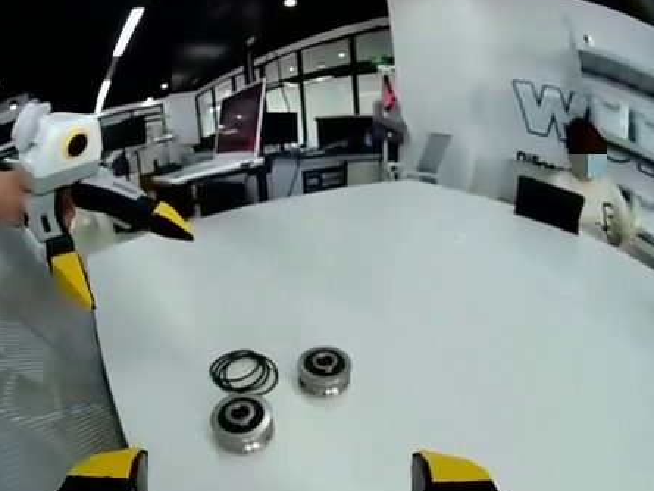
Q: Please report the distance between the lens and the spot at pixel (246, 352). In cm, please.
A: 25.9 cm
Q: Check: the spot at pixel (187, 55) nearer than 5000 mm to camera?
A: yes
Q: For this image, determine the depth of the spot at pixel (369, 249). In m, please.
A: 0.507 m
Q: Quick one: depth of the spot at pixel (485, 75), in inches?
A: 76.8 in
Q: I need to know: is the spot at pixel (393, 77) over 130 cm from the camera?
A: yes
